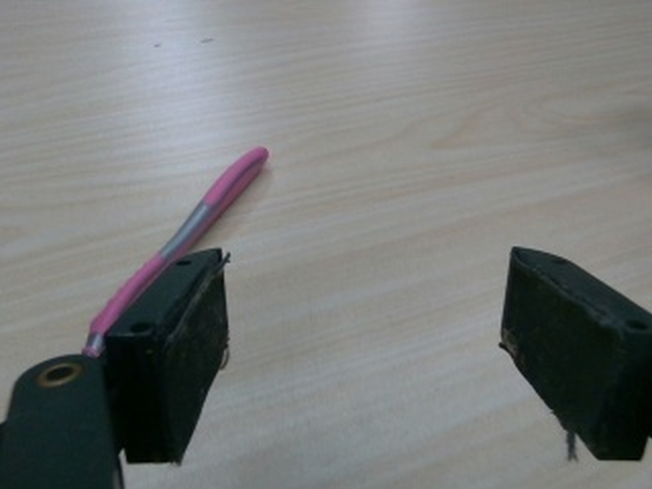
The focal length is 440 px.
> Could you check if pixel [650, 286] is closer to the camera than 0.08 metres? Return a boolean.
False
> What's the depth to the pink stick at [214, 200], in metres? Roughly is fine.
Approx. 0.19 metres
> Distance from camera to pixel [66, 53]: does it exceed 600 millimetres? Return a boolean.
False
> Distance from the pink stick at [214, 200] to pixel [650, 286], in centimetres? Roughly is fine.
Approx. 19 centimetres
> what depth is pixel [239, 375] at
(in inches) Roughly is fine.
Approx. 6 inches
